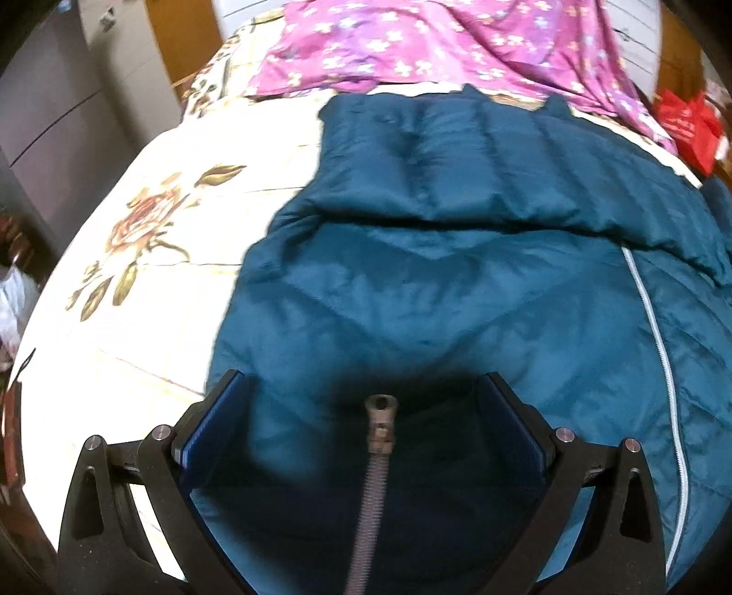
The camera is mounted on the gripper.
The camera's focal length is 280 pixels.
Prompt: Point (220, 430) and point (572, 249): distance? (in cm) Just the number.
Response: 21.0

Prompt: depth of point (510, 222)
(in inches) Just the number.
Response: 5.9

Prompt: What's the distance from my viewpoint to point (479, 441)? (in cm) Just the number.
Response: 9.6

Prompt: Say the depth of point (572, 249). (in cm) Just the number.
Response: 14.3

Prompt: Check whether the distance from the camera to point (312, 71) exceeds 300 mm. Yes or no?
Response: yes

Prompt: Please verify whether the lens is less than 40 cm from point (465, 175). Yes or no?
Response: yes

